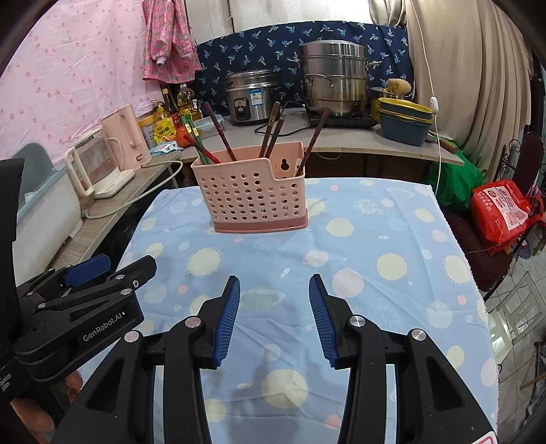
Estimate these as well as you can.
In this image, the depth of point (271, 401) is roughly 7.2in.
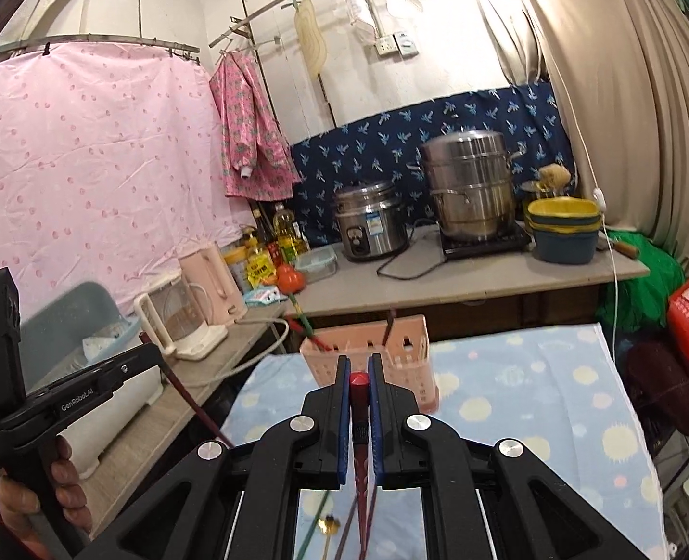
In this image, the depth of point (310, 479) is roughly 2.4in.
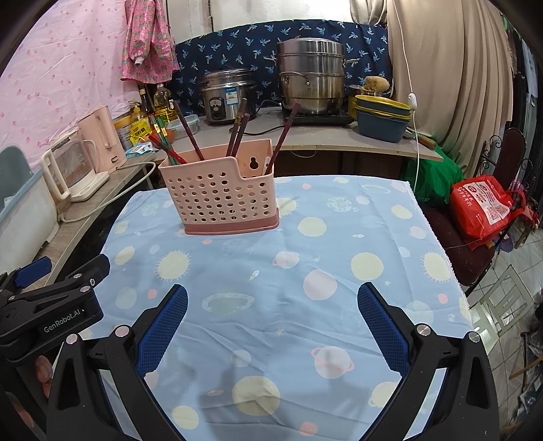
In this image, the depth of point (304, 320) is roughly 9.6in.
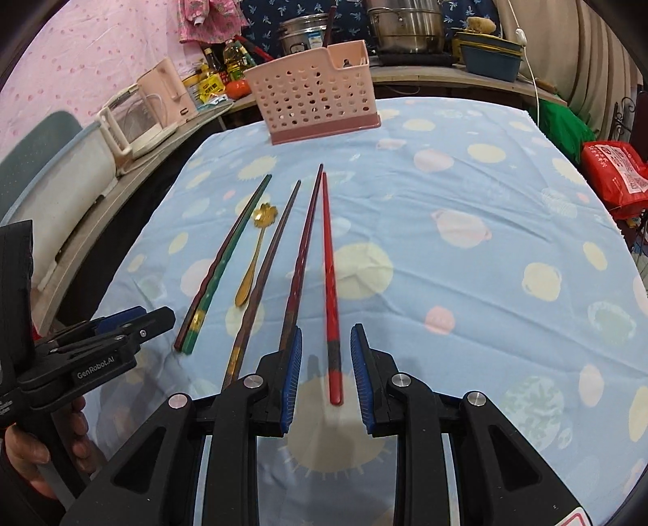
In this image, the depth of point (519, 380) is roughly 4.1in.
